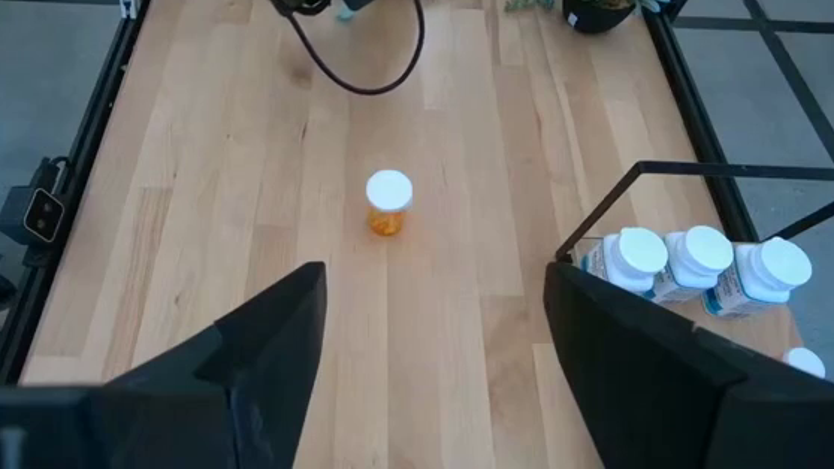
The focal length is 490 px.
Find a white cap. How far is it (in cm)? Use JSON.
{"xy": [390, 184], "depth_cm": 47.5}
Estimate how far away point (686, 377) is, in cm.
6.1
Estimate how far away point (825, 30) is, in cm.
203.3
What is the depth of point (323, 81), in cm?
62.2
